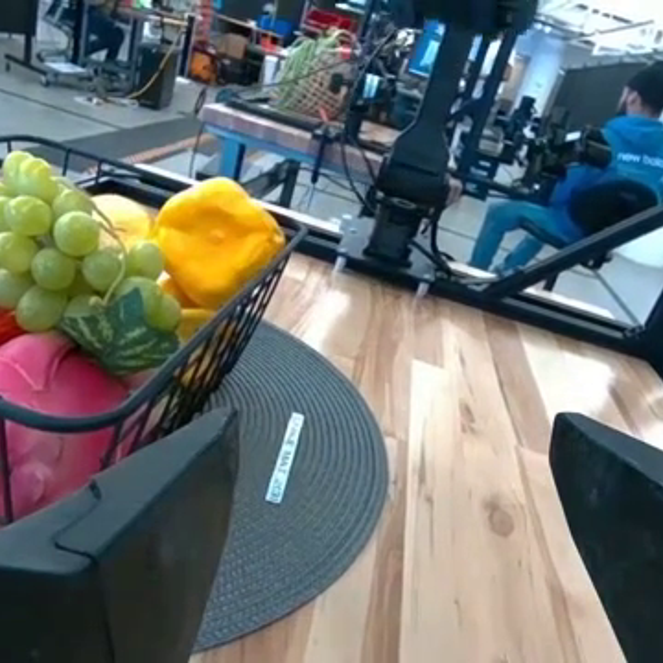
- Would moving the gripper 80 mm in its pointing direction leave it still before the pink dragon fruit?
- yes
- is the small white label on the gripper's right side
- no
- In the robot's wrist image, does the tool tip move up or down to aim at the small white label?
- That's a move down.
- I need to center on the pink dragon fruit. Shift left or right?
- Looks like left.
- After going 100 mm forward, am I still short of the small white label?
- yes
